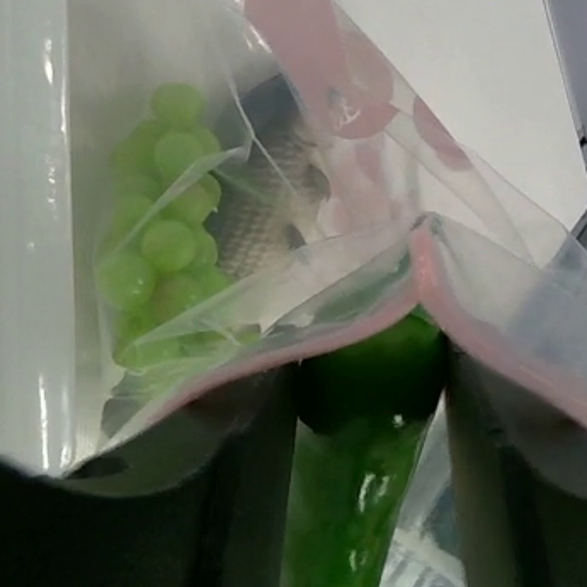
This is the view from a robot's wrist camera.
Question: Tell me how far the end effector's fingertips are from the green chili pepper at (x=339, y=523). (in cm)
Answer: 4.0 centimeters

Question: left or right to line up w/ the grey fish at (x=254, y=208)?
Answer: Left

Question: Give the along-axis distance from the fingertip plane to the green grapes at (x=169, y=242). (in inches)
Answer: 3.8 inches

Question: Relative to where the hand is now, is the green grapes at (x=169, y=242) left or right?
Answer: Left

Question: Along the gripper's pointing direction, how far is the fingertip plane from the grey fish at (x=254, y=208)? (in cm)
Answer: 15.0 centimeters

